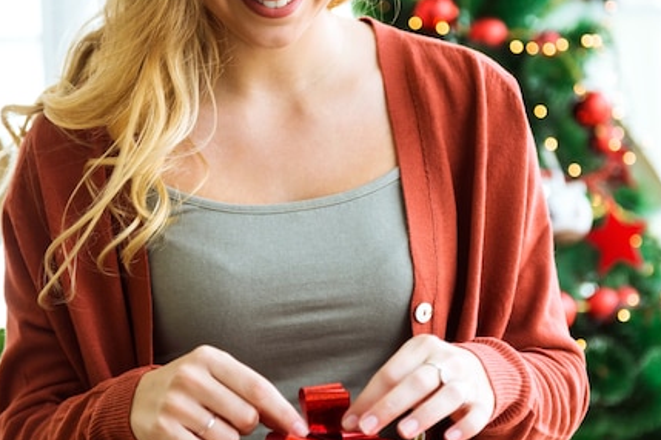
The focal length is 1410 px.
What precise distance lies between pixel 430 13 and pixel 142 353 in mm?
1188

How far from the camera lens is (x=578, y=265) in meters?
2.52

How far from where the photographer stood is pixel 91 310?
4.48 feet

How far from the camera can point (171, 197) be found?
1362mm

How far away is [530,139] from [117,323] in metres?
0.45

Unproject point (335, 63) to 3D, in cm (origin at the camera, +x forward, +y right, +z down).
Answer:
(146, 0, -16)

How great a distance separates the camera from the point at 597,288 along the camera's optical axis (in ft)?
8.29

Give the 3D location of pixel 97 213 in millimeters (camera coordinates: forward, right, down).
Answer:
(1334, -218, -7)

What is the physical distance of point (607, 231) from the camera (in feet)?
8.20

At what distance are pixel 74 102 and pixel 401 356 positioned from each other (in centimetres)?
46

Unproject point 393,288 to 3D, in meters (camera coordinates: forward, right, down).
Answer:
(1.33, 0.06, 0.06)

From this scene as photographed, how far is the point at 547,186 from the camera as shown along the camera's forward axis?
242cm

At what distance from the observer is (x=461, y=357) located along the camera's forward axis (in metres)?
1.17

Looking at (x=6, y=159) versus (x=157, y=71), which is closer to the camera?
(x=157, y=71)

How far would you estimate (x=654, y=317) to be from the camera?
100 inches

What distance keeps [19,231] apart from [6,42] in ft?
6.20

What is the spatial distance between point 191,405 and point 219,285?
0.68ft

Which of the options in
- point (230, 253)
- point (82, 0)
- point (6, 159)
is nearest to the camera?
point (230, 253)

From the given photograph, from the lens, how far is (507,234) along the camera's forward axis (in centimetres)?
136

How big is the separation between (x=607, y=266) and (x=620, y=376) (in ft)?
0.64

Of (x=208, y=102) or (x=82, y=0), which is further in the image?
(x=82, y=0)

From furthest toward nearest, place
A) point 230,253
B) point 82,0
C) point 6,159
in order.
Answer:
point 82,0
point 6,159
point 230,253

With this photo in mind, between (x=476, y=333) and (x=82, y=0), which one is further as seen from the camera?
(x=82, y=0)
